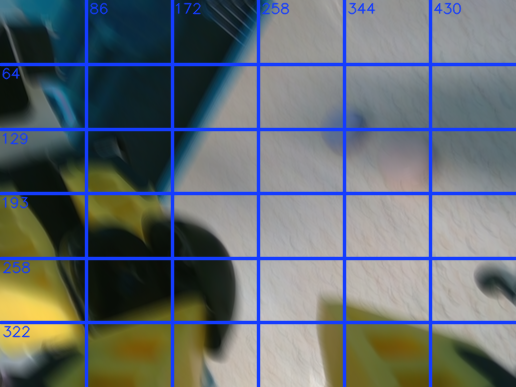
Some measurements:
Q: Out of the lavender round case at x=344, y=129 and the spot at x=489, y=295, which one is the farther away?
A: lavender round case at x=344, y=129
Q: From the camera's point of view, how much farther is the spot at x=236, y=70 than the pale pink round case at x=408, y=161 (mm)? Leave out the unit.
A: 372
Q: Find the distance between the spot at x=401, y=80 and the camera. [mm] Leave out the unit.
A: 342
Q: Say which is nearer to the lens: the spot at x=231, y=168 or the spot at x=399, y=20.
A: spot at x=399, y=20
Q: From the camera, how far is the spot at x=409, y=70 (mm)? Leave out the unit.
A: 338
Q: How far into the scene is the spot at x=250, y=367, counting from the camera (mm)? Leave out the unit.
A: 348
